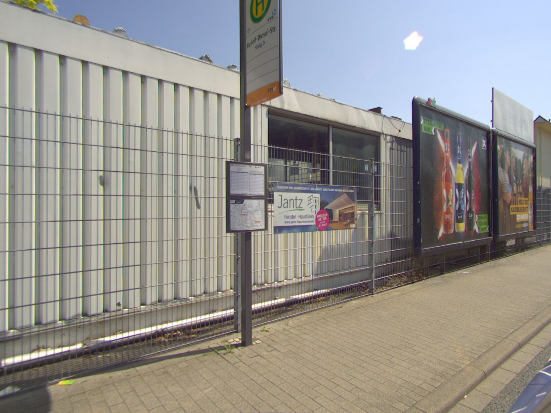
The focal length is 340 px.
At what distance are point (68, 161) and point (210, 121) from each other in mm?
1603

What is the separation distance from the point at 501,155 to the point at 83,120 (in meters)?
9.62

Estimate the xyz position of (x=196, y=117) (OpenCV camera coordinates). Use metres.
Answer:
(-0.93, -1.01, 4.01)

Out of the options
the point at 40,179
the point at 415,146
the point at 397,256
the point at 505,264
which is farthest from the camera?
the point at 505,264

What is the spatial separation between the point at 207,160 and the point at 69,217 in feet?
5.10

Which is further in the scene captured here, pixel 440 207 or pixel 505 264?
pixel 505 264

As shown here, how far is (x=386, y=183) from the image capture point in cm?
644

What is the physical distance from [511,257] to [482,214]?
2.12 m

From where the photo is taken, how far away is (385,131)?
21.2 ft

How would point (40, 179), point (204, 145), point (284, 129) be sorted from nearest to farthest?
point (40, 179), point (204, 145), point (284, 129)

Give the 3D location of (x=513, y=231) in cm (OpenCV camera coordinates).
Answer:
(661, 66, 948)

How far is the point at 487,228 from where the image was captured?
8.23 meters

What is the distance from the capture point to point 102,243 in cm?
292

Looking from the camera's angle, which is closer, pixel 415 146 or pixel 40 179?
pixel 40 179

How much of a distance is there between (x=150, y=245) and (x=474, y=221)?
7.05m

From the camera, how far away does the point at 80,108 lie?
10.7ft

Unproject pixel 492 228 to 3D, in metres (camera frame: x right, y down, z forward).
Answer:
(5.85, 0.58, 9.23)

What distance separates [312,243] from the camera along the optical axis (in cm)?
523

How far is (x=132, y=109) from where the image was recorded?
3.58 m

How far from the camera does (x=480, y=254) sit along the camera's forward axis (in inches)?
377

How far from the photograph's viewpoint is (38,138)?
2966mm

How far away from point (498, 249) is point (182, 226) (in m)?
8.71
